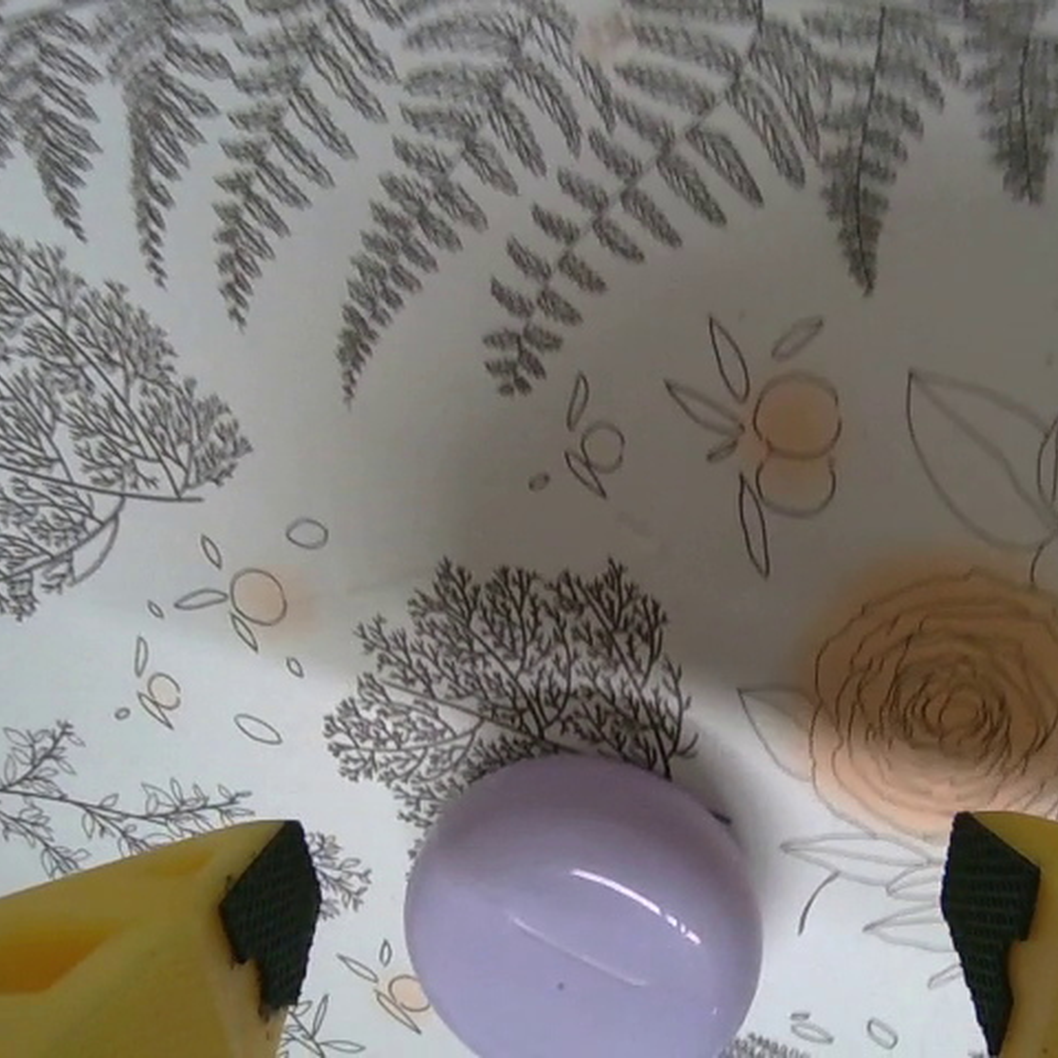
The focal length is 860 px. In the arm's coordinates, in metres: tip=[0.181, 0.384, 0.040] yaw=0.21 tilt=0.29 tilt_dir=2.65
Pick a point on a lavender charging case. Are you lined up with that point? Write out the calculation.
Lavender charging case: at (583, 924)
Where the gripper would land: (664, 763)
Error right in the picture ≈ -0.009 m
Error up in the picture ≈ -0.018 m
Picture right, in the arm's axes = (cos(yaw), sin(yaw)) = (cos(0.21), sin(0.21)) = (0.978, 0.208)
Picture up, in the arm's axes = (-sin(yaw), cos(yaw)) = (-0.208, 0.978)
Move = error right × picture right + error up × picture up = -0.009 × (0.978, 0.208) + (-0.018) × (-0.208, 0.978) = (-0.005, -0.019) m
Goal = tip + move = (0.181, 0.384) + (-0.005, -0.019) = (0.176, 0.365) m
Length of the move = √((-0.005)² + (-0.019)²) = 0.01965 m
Lined up (within 0.02 m)? 0.01965 < 0.02, so yes
